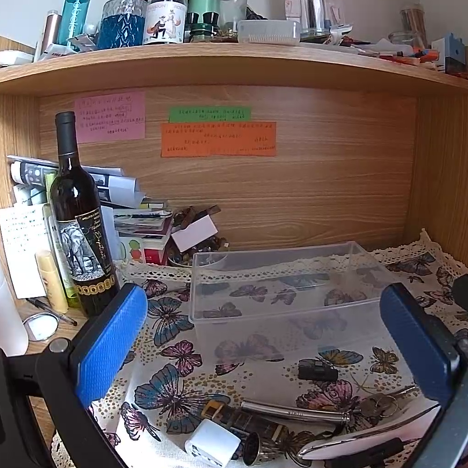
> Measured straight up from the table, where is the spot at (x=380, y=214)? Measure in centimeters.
It's 6.1 centimetres up.
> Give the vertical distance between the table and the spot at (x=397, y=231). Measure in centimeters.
Its height is 1.7 centimetres.
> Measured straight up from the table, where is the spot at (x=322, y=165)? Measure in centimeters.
Its height is 16.5 centimetres.
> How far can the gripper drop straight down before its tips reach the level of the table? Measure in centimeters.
I'd estimate 18.3 centimetres.
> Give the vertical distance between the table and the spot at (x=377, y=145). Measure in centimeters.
Its height is 20.9 centimetres.
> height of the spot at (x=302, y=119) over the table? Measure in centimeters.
It's 25.0 centimetres up.
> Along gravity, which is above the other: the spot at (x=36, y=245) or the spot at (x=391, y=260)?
The spot at (x=36, y=245) is higher.
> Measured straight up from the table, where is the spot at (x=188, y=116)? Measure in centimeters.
Its height is 25.4 centimetres.
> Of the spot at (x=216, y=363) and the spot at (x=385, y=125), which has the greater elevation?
The spot at (x=385, y=125) is higher.
